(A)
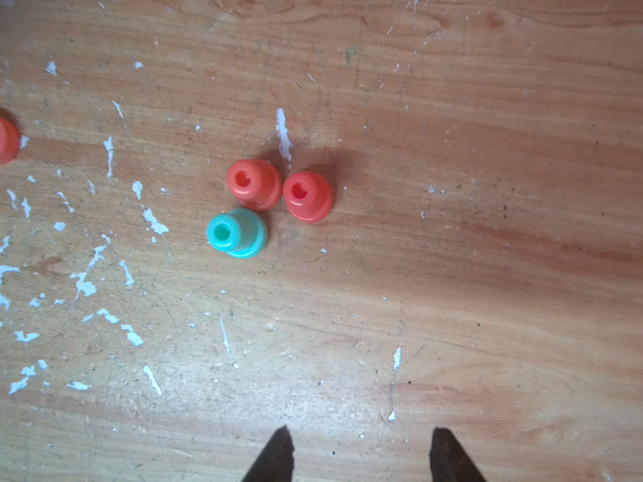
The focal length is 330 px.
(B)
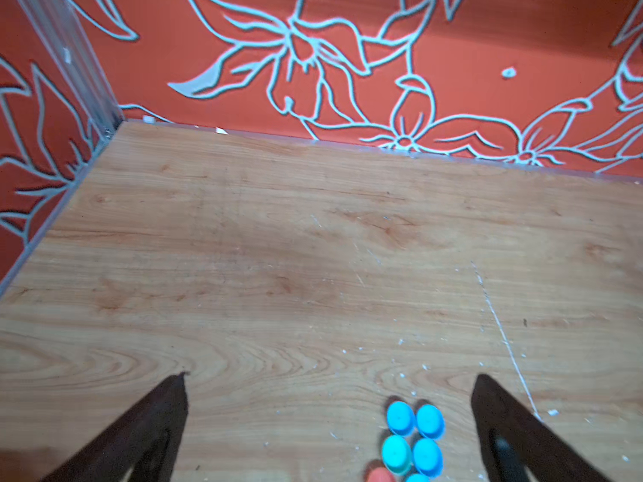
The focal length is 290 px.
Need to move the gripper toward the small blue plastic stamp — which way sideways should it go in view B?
right
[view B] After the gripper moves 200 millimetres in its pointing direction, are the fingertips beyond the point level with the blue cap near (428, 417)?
yes
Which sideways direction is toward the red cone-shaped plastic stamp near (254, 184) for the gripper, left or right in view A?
left
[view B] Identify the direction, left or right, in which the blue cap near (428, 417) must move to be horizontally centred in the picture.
left
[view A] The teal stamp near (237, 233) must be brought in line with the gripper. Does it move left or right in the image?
right
